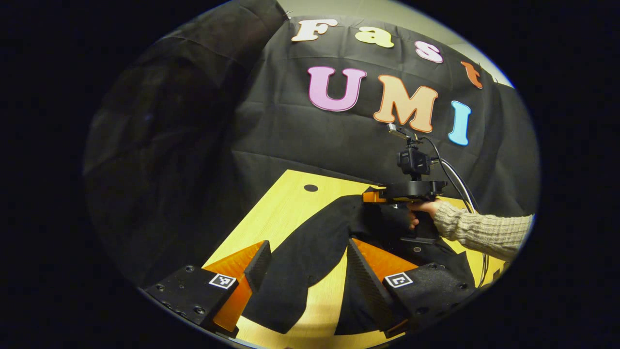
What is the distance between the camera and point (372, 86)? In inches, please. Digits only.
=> 23.8
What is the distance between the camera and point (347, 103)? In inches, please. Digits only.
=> 27.0
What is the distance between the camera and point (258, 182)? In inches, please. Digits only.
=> 35.9
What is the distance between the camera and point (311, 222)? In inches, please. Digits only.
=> 14.3
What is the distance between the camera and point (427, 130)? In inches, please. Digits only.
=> 22.7
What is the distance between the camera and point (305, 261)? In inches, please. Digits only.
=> 9.9
